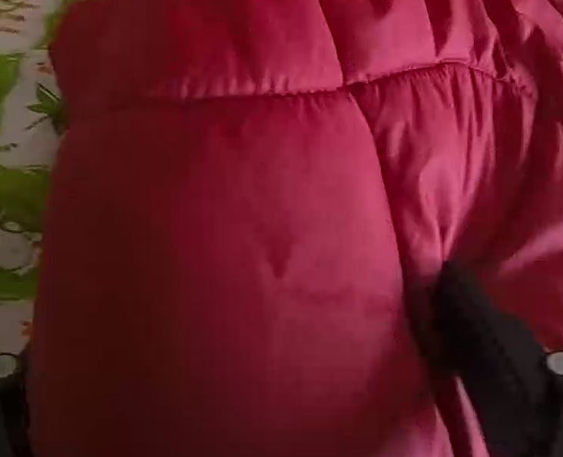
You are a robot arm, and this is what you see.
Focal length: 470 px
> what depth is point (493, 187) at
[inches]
~4.6 in
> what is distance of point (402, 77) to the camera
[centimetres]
~10.5 cm
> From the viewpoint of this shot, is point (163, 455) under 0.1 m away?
yes
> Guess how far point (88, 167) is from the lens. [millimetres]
~84 mm
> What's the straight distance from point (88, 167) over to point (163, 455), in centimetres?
~5.3 cm
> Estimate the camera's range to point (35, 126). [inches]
~5.9 in
